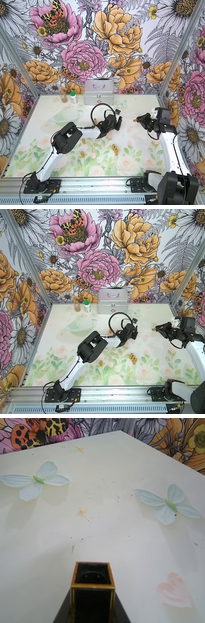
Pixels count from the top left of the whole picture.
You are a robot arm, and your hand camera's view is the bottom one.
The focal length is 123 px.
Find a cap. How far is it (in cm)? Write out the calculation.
Pixel: (92, 598)
Edges: (70, 599), (114, 599)
Size in pixels = 114 - 70 = 44 px
Physical size ~ 2.3 cm
Distance from the camera = focal length * physical size / size in pixels = 123 * 2.3 / 44 = 6.4 cm
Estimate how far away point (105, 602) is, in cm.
6.6
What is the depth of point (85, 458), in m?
0.29
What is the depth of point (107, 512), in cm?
19.9
